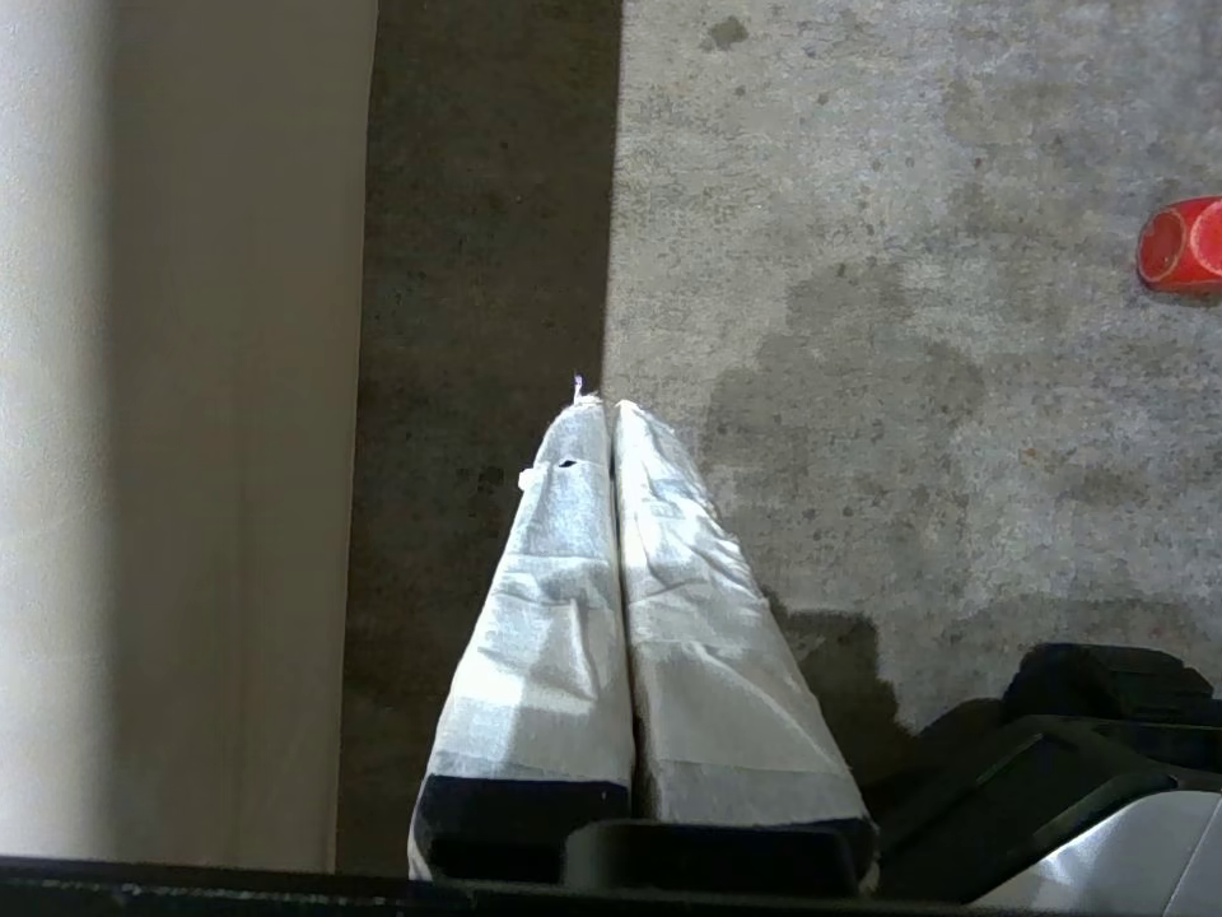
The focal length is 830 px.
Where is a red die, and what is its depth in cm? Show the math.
Location: (1206, 242)
Opposite edges: (1205, 196), (1205, 294)
Size in pixels = 294 - 196 = 98 px
True size ~ 5.8 cm
Distance from the camera = focal length * true size / size in pixels = 830 * 5.8 / 98 = 49.1 cm
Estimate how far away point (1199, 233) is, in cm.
49.1
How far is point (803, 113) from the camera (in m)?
0.542
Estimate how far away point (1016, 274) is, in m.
0.544
